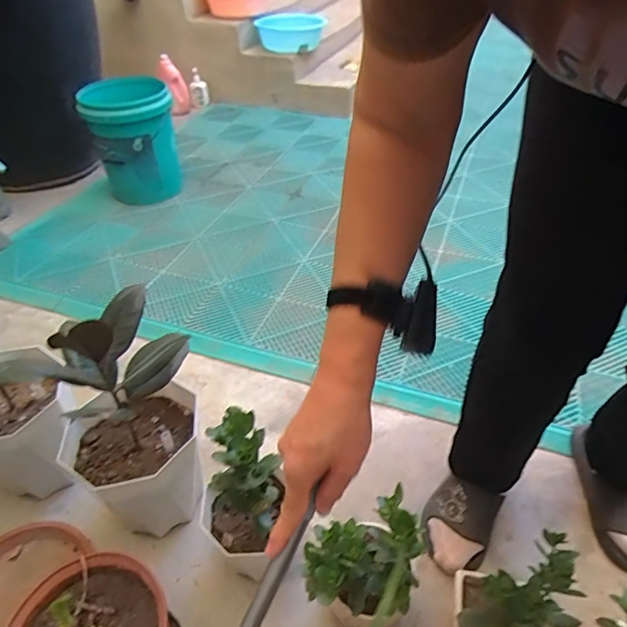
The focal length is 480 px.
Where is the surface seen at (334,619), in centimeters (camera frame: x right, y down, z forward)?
(3.3, 49.2, 76.9)

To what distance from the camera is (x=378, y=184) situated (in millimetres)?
421

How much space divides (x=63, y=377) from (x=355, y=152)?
0.510 metres

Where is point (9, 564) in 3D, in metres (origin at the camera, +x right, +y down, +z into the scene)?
(-0.538, 0.445, 0.848)

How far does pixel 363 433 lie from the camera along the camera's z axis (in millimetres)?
424

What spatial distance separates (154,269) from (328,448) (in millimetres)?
1237

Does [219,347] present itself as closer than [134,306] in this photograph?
No

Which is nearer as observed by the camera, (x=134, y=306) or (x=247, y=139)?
(x=134, y=306)

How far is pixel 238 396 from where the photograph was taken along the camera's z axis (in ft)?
3.765

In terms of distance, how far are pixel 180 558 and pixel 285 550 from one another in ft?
1.595

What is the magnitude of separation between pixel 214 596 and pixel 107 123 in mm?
1438

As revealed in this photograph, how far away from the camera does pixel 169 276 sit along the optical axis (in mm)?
1492

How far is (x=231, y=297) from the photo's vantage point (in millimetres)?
1410

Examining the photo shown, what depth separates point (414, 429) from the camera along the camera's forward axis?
1056 mm

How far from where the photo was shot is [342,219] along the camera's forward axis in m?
0.442

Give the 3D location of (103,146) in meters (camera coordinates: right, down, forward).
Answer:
(-0.704, -0.559, 1.602)

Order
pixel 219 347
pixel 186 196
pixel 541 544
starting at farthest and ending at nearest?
pixel 186 196, pixel 219 347, pixel 541 544

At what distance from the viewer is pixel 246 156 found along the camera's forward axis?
7.212ft

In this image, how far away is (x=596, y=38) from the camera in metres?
0.280

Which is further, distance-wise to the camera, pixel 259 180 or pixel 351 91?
pixel 351 91

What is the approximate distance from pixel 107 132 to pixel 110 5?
43.67 inches

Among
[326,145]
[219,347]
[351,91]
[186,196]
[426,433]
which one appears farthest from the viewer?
[351,91]

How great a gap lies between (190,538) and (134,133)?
1327mm
